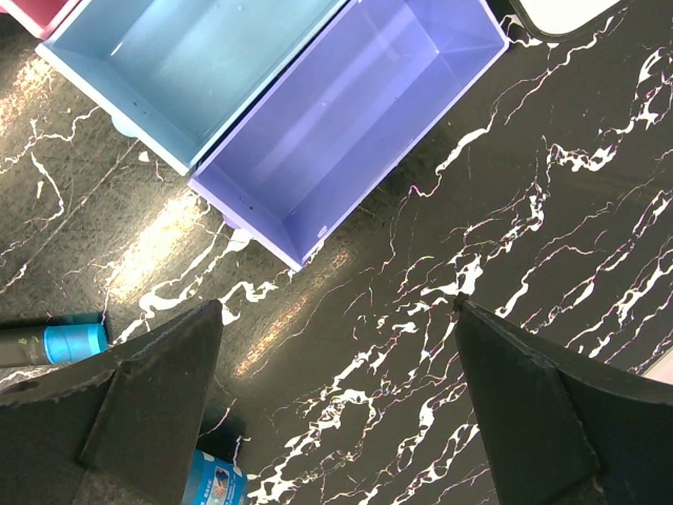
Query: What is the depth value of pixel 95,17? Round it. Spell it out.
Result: nineteen centimetres
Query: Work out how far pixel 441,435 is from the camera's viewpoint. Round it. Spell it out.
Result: forty centimetres
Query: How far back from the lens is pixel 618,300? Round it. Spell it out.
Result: forty centimetres
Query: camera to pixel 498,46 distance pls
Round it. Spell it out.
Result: twenty-one centimetres
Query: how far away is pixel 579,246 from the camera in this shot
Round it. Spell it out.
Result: thirty-six centimetres
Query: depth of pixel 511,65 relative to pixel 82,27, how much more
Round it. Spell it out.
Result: eleven centimetres
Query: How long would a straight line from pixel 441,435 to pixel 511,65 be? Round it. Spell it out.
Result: thirty-three centimetres
